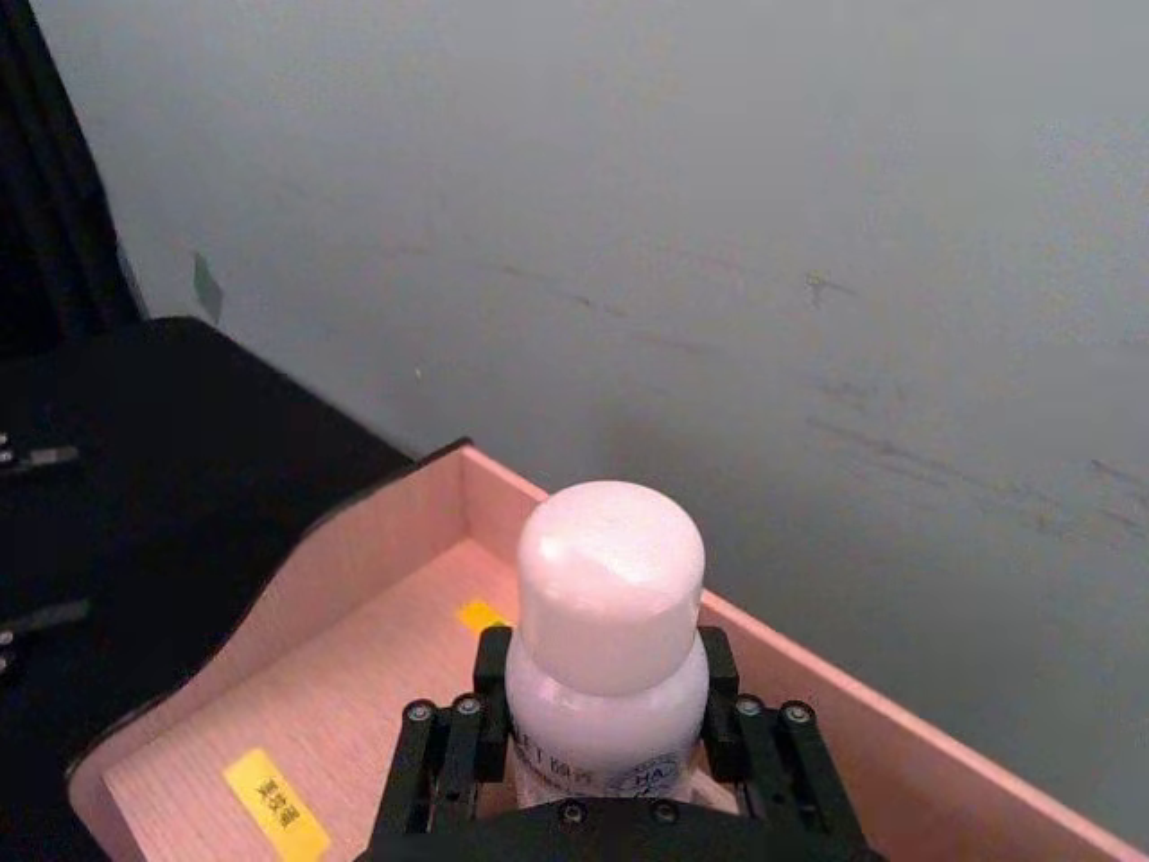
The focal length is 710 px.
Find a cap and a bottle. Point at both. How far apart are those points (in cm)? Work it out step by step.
Cap: pixel (613, 557), depth ≈ 12.0 cm
Bottle: pixel (607, 677), depth ≈ 12.4 cm
Gap in the image plane ≈ 2.2 cm
Depth gap = 12.4 - 12.0 = 0.4 cm
Distance = sqrt(gap in the image plane^2 + depth gap^2) = sqrt(2.2^2 + 0.4^2) = 2.2 cm
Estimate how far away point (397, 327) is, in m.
0.495
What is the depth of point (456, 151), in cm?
37.7
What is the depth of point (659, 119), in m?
0.288
